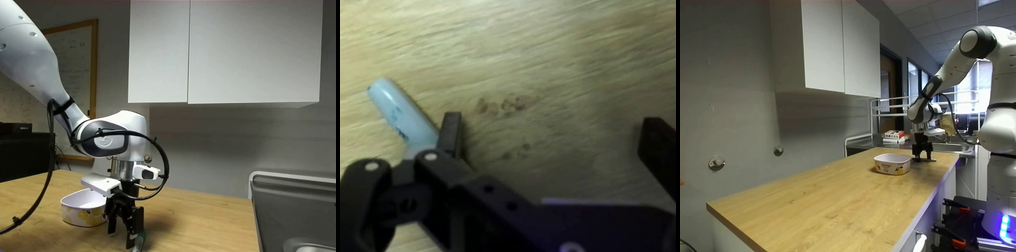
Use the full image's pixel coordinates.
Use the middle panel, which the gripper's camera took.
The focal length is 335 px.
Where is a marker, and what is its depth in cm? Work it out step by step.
Position in the image: (399, 111)
Edge pixels: (388, 123), (418, 106)
Span in the image = √((418 − 388)² + (123 − 106)²) = 34 px
Real span ≈ 1.7 cm
Depth = focal length × real span ÷ span in the image = 335 × 1.7 ÷ 34 = 16.8 cm
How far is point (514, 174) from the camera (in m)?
0.185
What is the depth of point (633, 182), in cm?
18.6
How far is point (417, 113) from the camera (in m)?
0.170
